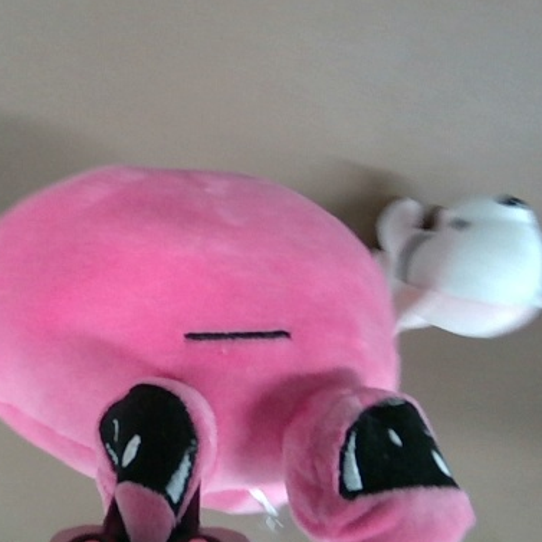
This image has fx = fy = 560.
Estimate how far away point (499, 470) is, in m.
0.72
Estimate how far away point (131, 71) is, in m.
0.47
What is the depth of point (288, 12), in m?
0.47
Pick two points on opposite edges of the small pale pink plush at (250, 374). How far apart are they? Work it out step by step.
True span ≈ 13.2 cm
Opposite edges: (46, 451), (394, 320)
Span in pixels = √((394 - 46)² + (451 - 320)²) = 372 px
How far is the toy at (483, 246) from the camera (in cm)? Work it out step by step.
True span ≈ 10.7 cm
Opposite edges: (481, 198), (487, 335)
Span in pixels = √((487 - 481)² + (335 - 198)²) = 137 px
Distance from the camera = focal length · true span / span in pixels = 560 · 10.7 / 137 = 43.7 cm
